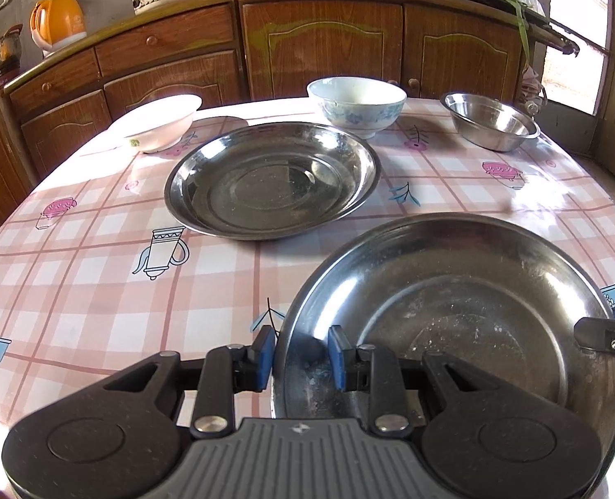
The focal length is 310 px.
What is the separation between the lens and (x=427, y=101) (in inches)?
20.39

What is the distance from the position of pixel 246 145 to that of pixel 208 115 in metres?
0.201

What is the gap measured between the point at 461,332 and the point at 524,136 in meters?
0.344

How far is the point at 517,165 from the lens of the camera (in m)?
0.348

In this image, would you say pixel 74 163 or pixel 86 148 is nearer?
pixel 74 163

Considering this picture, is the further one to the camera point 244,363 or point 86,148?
point 86,148

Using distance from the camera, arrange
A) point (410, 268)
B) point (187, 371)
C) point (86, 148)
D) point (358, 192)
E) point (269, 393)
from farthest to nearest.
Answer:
point (86, 148) > point (358, 192) > point (410, 268) > point (269, 393) > point (187, 371)

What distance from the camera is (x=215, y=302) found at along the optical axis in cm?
21.1

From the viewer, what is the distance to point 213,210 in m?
0.287

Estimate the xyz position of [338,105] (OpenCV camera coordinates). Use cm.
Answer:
(3.6, -16.6, 32.4)

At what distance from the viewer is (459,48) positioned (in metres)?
0.584

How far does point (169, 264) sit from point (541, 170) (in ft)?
1.597

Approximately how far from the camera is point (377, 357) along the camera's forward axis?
0.299ft

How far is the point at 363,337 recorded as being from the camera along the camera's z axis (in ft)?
0.562

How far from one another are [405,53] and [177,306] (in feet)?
2.416

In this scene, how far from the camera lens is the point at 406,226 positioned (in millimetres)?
189

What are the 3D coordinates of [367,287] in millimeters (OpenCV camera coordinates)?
(37, 23, 184)

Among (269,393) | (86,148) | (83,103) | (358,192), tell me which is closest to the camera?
(269,393)

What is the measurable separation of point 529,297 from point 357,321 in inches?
4.80

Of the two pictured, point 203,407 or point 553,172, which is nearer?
point 203,407

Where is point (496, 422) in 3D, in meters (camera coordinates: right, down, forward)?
(0.043, 0.039, 0.051)

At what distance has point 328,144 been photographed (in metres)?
0.336

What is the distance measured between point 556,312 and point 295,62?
69.9cm
